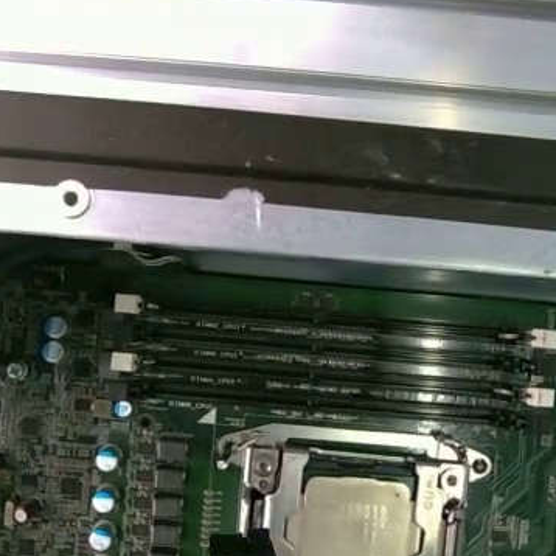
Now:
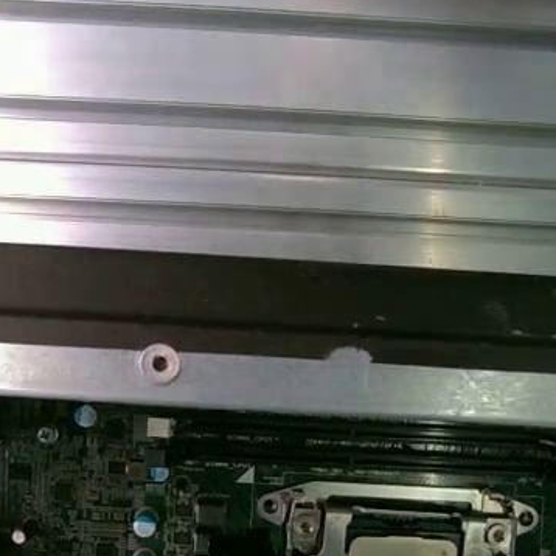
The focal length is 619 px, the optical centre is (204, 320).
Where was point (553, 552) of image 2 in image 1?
[505, 499]
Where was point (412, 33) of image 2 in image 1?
out of view
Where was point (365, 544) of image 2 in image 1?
[321, 484]
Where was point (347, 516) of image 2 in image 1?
[303, 456]
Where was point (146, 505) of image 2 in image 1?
[110, 442]
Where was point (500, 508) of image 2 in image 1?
[454, 455]
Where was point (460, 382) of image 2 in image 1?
[345, 223]
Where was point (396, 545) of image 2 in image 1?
[351, 486]
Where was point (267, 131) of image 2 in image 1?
[241, 89]
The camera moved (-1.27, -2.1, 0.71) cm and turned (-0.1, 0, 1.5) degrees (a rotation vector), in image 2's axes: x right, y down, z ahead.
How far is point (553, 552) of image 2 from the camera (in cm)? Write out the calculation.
In image 1: (505, 499)
Lens distortion: small
Corrected for the turn = (505, 499) rotated by (0.1, 0, -1.5) degrees = (509, 490)
Disparity in y = 490 - 552 = -62 px
Pixels from centre = 490 - 320 = 170 px
Depth = (focal length * move down - pixels from centre * move ahead) / disparity = (619 * (-2.1) - 170 * 0.71) / (-62) = (-1299.9 - 120.7) / (-62) = -1420.6 / (-62) = 22.9 cm
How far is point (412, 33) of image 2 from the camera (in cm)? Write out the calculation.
In image 1: out of view, so can't triangulate
Depth ≈ 24.9 cm
